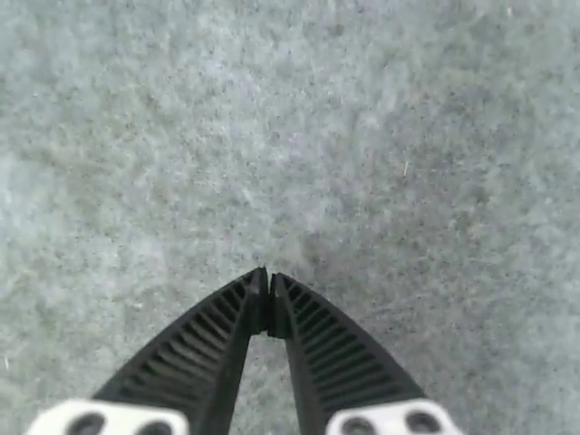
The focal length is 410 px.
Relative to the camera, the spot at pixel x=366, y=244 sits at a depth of 139 mm.
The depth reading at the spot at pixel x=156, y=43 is 148 mm.
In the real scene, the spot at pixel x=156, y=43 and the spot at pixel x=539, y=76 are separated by 138 mm, point to point.
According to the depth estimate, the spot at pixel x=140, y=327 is 137 mm from the camera.
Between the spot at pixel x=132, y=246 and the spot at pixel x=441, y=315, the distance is 107 mm.
